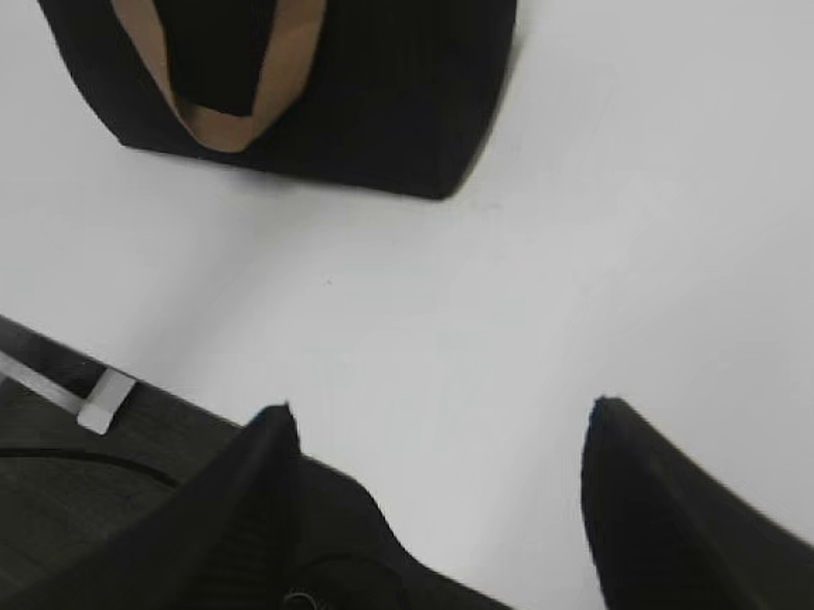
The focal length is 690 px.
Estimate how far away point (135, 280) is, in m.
0.427
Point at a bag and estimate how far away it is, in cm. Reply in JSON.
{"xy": [348, 99], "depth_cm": 38.5}
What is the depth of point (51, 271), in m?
0.436
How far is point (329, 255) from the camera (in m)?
0.423
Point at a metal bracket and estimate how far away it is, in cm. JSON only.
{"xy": [94, 404], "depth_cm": 132.4}
